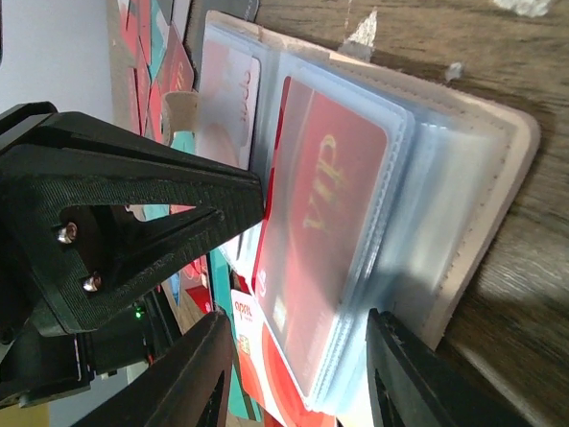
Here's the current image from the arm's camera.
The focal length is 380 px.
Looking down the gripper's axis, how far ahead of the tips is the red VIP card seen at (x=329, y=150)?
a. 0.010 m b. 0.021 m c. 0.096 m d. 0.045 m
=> b.
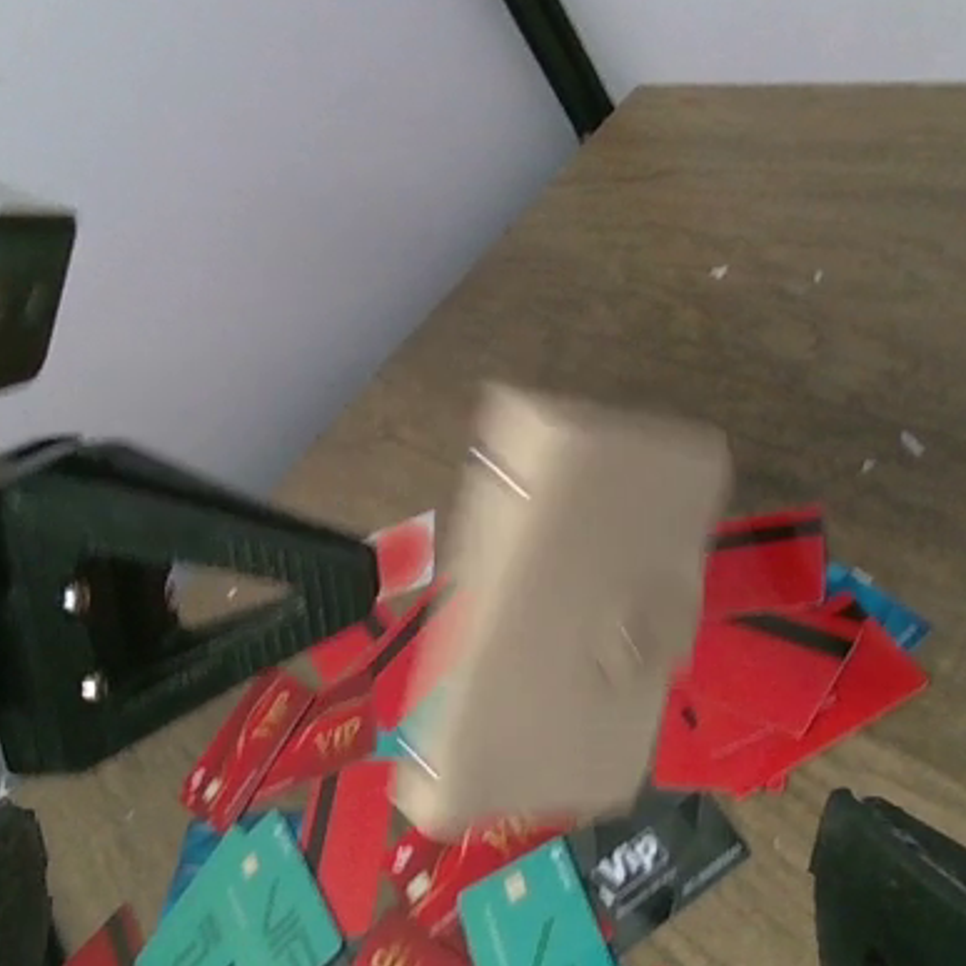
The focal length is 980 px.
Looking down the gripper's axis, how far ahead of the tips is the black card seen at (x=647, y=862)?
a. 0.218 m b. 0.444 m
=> a.
